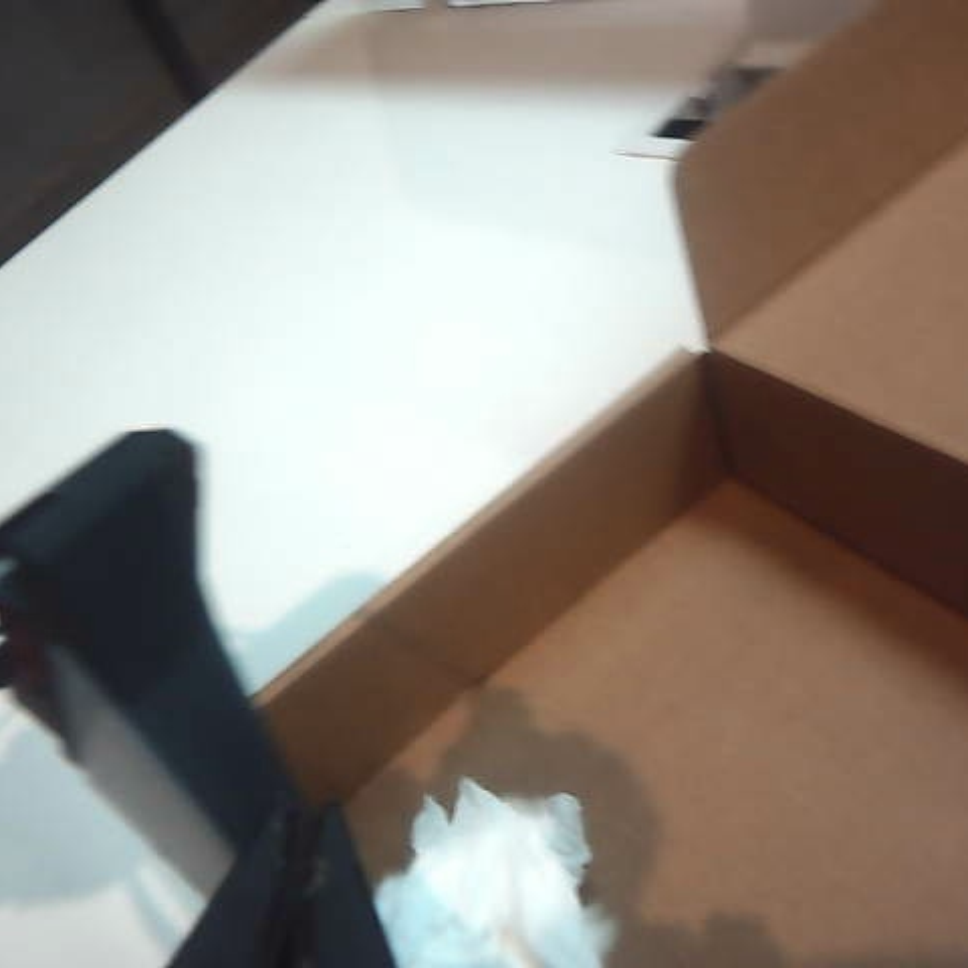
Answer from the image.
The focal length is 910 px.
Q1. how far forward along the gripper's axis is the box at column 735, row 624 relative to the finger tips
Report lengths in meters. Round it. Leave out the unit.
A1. 0.16

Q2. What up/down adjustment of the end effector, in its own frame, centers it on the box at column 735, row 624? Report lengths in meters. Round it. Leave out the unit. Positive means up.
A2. -0.10

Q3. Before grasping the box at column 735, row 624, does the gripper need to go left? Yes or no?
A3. no

